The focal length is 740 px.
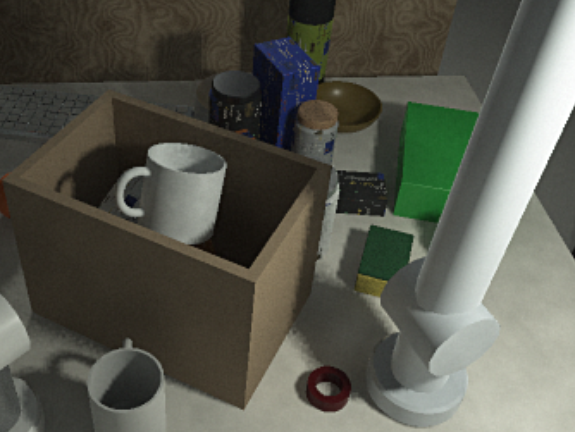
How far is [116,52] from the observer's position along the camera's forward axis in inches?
55.88

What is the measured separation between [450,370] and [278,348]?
0.215 m

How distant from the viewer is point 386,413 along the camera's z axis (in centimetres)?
85.6

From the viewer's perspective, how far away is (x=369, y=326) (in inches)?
37.50

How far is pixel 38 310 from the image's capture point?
0.908 meters

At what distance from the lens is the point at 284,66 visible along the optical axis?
1064 mm

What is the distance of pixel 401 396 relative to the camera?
2.750 ft

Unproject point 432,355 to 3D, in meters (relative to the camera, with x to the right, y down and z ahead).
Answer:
(0.146, 0.140, 0.751)

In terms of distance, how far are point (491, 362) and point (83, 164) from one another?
55.9 cm

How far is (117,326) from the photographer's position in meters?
0.849

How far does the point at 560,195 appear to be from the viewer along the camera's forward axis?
96.11 inches

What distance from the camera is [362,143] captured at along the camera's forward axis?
1233 mm

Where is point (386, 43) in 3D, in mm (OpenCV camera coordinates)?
(201, -350, 1506)

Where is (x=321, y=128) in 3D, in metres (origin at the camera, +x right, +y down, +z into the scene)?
(0.048, -0.127, 1.065)
